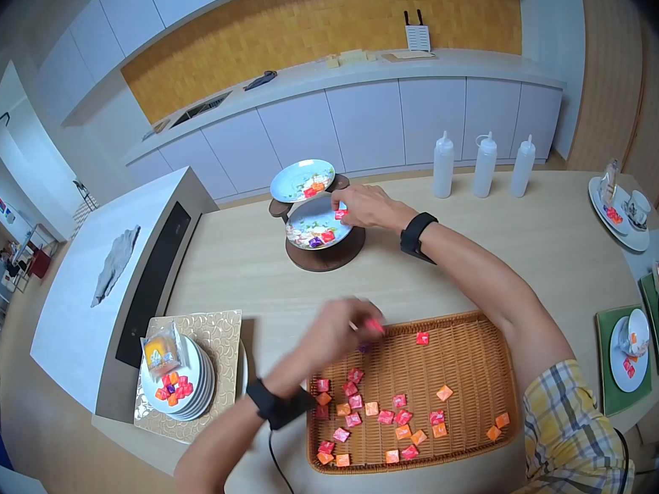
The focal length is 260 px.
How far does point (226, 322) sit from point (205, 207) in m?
0.520

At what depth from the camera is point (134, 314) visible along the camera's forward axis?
0.490 m

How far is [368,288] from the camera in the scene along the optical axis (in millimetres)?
527

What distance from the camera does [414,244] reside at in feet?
1.146

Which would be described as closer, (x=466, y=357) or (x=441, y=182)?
(x=466, y=357)

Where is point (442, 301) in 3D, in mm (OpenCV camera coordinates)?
(223, 106, 474)

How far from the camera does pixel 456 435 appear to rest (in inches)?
12.10

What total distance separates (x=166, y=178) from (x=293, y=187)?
1.592 feet

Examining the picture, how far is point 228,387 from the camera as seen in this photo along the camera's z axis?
406 mm

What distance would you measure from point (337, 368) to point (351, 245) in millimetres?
274

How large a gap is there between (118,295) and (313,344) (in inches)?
20.90

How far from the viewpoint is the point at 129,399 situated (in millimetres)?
386

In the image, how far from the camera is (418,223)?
345mm

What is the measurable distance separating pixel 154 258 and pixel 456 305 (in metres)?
0.735

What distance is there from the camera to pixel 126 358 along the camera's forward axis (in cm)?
42.1

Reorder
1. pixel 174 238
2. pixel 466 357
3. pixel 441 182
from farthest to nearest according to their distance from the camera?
pixel 174 238
pixel 441 182
pixel 466 357

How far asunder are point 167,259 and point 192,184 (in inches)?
11.23

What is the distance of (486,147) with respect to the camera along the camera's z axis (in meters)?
0.496

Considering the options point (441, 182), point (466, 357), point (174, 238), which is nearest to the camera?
point (466, 357)

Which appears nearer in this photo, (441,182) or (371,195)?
(371,195)

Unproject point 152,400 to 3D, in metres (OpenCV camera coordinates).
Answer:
(-0.361, 0.313, 0.373)

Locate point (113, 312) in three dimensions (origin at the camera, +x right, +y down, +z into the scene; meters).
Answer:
(-0.510, 0.152, 0.445)
